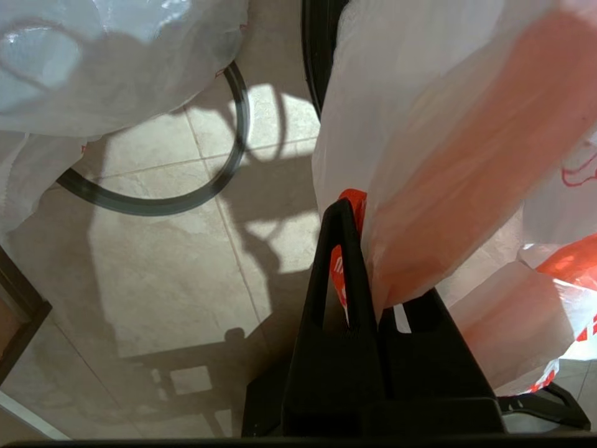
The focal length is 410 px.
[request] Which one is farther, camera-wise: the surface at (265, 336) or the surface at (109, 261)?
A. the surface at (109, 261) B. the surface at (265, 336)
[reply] B. the surface at (265, 336)
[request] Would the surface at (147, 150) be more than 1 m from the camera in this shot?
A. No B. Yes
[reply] A. No
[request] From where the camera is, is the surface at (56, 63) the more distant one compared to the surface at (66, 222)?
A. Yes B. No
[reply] B. No
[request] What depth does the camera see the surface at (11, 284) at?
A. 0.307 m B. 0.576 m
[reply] B. 0.576 m
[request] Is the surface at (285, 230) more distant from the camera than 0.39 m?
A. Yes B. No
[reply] A. Yes
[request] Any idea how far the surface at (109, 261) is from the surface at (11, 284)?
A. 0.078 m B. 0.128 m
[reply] B. 0.128 m
